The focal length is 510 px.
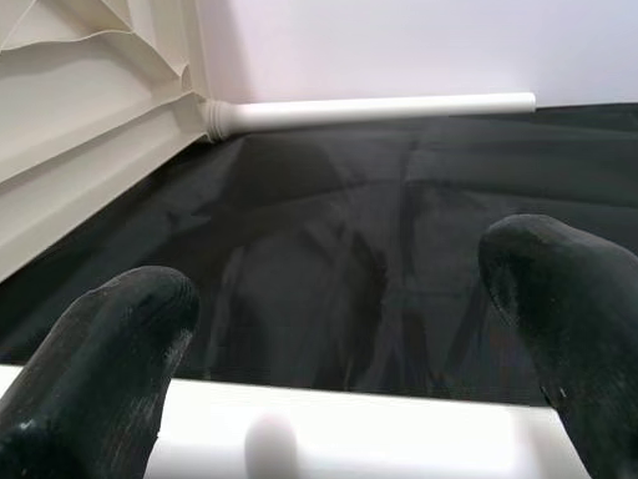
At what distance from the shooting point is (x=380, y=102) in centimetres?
59.2

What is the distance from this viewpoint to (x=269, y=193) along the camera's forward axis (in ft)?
1.23

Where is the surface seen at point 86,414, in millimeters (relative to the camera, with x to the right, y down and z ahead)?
(-29, 22, 61)

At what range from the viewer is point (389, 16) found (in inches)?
22.57

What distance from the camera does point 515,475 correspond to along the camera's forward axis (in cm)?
12.5

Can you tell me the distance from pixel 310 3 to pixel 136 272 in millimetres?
574

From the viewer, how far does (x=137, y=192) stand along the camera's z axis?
16.08 inches

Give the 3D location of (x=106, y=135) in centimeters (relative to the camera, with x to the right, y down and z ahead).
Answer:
(-17.0, -8.3, 38.8)

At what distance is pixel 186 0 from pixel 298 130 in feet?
0.62

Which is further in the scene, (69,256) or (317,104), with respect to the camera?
(317,104)

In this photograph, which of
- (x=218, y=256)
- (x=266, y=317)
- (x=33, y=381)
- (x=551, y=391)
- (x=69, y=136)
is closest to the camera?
(x=33, y=381)

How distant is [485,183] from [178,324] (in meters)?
0.31

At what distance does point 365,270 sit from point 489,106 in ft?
1.30

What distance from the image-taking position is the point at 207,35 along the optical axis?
2.031 ft

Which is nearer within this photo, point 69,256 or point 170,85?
point 69,256

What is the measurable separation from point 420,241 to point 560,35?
411 mm

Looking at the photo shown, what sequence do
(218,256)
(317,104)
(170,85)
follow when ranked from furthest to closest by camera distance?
(317,104) → (170,85) → (218,256)

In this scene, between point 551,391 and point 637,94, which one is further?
point 637,94

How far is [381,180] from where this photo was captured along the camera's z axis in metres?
0.38

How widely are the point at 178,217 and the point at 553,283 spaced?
291 millimetres

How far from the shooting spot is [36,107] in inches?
12.09

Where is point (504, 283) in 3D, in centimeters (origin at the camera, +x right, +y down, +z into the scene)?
(3.4, 0.8, 9.6)

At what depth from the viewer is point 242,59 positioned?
623 millimetres
